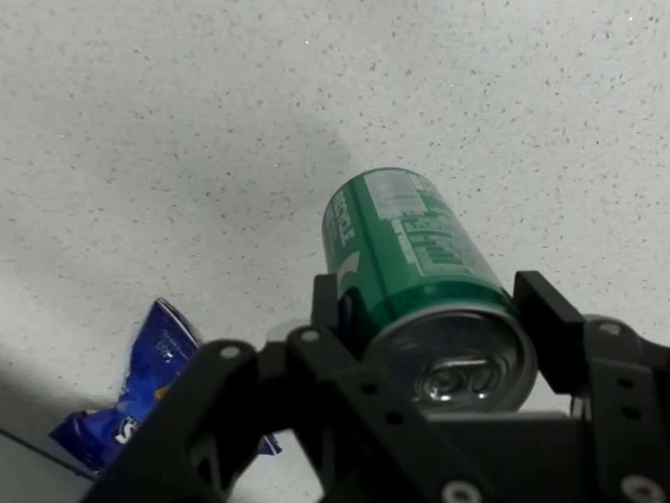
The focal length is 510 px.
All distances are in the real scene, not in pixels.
As the crow flies, pixel [345, 308] to pixel [291, 142] is 7.0 inches.
Of pixel [252, 352] and pixel [345, 308], the shallower in depth is pixel [252, 352].
The estimated distance from pixel [310, 139] to pixel [41, 33] is 6.1 inches.
From the camera's viewpoint, the farther of pixel [650, 239] and pixel [41, 33] is pixel [650, 239].
